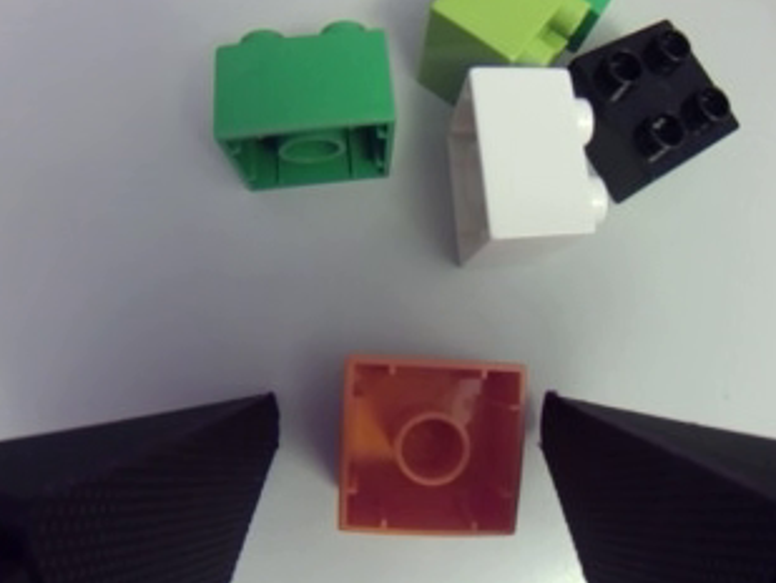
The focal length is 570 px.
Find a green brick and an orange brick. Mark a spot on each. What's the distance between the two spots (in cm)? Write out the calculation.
Green brick: at (307, 109), depth ≈ 9.4 cm
Orange brick: at (435, 441), depth ≈ 10.0 cm
Offset across the image ≈ 6.2 cm
Depth offset = 10.0 - 9.4 = 0.6 cm
Straight-line distance = √(offset across the image² + depth offset²) = √(6.2² + 0.6²) = 6.2 cm
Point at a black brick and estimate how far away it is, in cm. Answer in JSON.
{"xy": [654, 109], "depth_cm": 11.6}
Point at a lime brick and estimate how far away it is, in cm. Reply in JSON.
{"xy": [516, 3], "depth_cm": 10.1}
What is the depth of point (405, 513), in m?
0.097
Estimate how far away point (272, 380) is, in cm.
11.7
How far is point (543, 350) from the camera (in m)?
0.122
